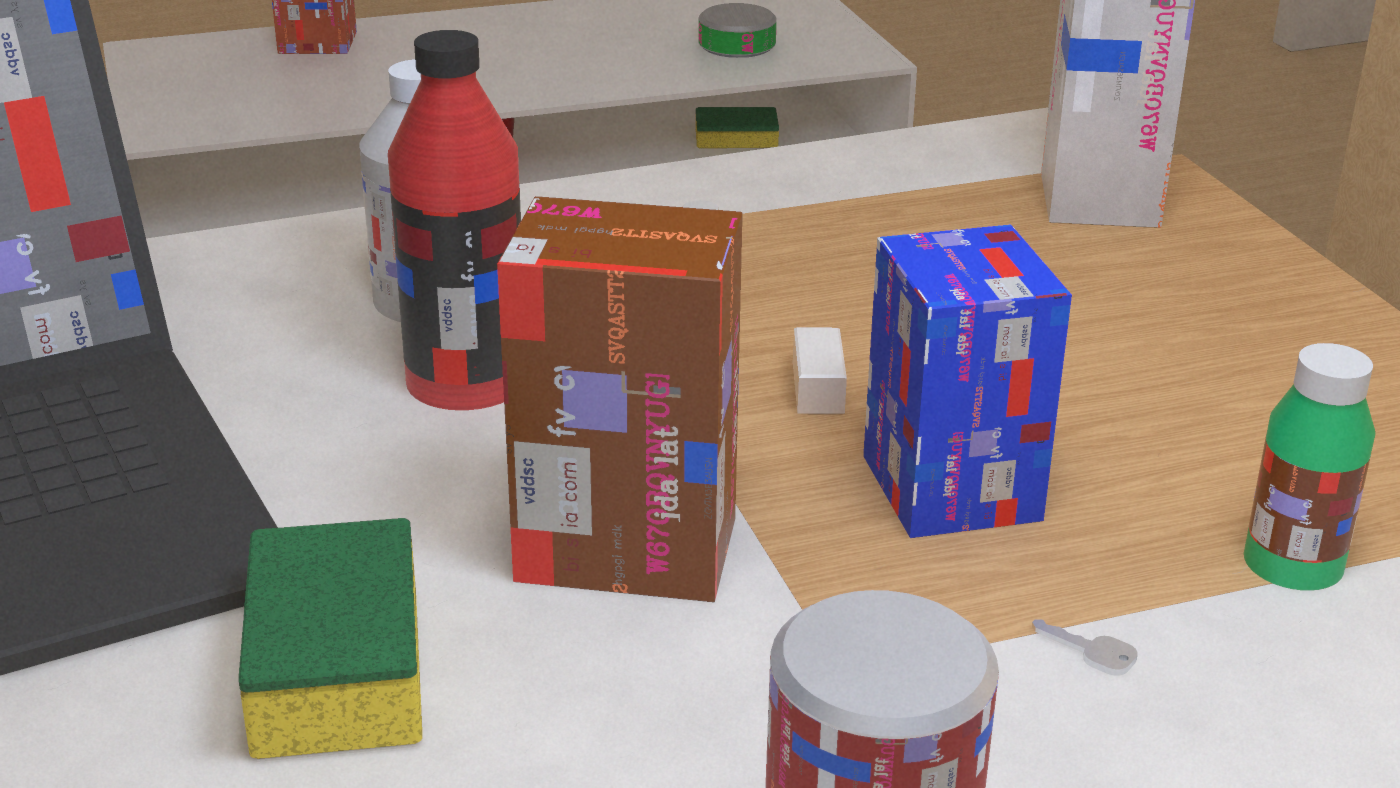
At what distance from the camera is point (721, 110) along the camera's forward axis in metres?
2.171

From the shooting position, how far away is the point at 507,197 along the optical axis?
905 millimetres

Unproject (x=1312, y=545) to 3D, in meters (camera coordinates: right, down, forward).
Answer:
(0.264, 0.065, 0.811)

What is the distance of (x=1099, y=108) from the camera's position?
43.45 inches

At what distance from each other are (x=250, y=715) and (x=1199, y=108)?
127.79 inches

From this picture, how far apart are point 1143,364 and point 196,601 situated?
1.647 feet

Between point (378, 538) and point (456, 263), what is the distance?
0.575ft

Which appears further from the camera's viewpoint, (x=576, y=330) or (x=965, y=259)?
(x=965, y=259)

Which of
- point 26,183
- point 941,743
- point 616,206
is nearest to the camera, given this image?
point 941,743

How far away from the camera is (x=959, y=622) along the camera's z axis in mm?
622

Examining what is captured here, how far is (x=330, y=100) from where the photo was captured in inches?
75.20

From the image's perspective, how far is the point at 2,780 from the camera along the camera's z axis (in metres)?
0.711

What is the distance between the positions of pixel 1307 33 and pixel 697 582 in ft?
11.410

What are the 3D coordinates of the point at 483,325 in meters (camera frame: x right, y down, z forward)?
(-0.107, -0.034, 0.926)

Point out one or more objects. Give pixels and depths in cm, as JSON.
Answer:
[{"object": "box", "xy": [621, 395], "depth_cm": 76.5}, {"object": "sponge", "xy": [330, 639], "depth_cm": 72.4}]

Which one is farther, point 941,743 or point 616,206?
point 616,206

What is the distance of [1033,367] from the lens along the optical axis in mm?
821

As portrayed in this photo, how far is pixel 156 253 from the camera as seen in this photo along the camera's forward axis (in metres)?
1.097
